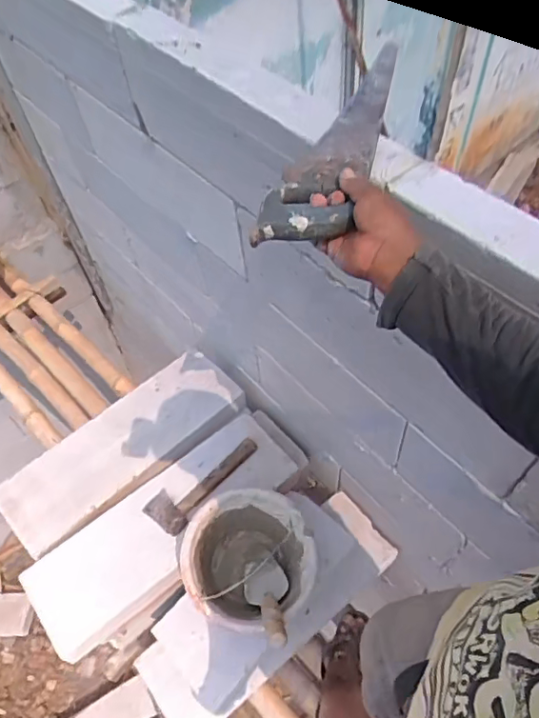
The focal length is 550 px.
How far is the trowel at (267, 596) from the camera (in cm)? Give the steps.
Edges: (272, 557), (272, 645)
Actual size ≈ 16.3 cm
Size in the image = 645 − 557 = 88 px
Distance from the camera = focal length × actual size ÷ size in the image = 550 × 16.3 ÷ 88 = 101.9 cm
